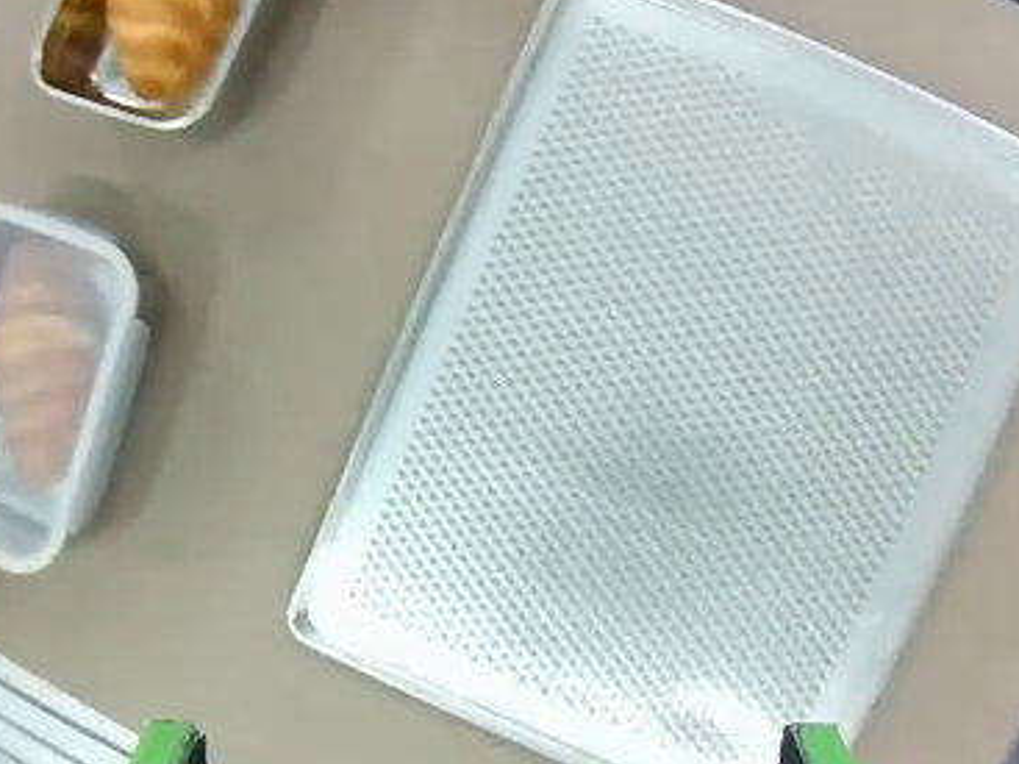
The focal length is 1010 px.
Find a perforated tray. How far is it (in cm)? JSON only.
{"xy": [701, 384], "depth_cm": 51.6}
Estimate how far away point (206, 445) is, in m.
0.559
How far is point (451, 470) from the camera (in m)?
0.538
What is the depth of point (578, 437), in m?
0.527
